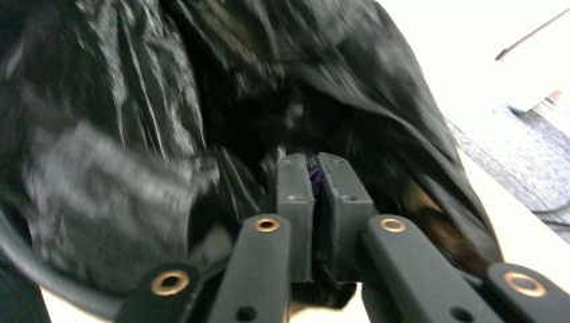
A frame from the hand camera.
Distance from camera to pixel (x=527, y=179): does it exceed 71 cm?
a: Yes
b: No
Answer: a
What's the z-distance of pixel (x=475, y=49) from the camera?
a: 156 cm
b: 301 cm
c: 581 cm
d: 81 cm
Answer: a
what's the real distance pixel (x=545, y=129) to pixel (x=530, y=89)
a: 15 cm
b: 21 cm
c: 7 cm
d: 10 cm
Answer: b
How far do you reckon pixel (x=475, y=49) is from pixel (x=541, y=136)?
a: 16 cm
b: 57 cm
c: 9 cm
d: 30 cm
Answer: b
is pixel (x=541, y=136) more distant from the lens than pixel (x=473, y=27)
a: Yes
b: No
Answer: b
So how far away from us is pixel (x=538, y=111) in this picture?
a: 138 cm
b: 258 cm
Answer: a
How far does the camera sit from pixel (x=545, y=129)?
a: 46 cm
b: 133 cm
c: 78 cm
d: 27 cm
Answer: b
